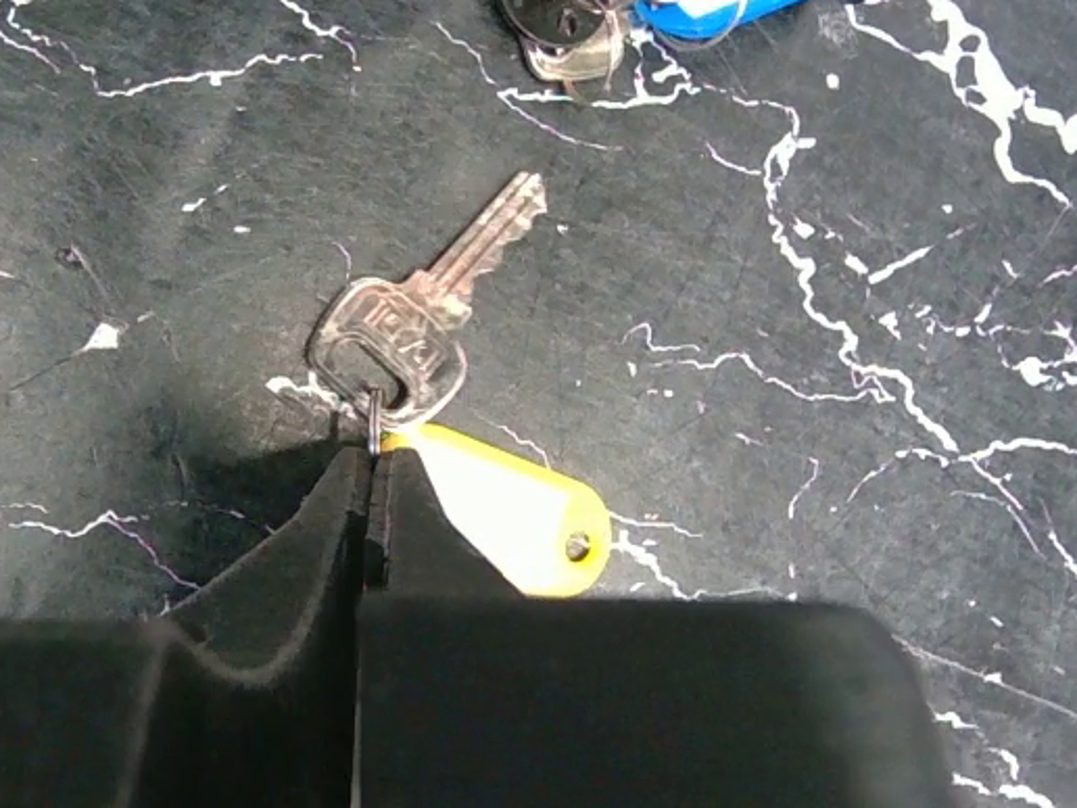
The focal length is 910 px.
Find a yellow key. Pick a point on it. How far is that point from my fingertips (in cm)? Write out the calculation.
Where the fingertips would meet: at (373, 465), depth ≈ 14.9 cm
Yellow key: at (527, 514), depth ≈ 16.0 cm
Forward = object depth − fingertip depth = 16.0 − 14.9 = 1.1 cm
Right of the fingertips ≈ 2.7 cm
Down from the fingertips ≈ 1.0 cm
Straight-line distance = √(forward² + right² + down²) = √(1.1² + 2.7² + 1.0²) = 3.1 cm
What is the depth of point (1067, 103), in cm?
20.6
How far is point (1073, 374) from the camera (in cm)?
20.6
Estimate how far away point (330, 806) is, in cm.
6.4
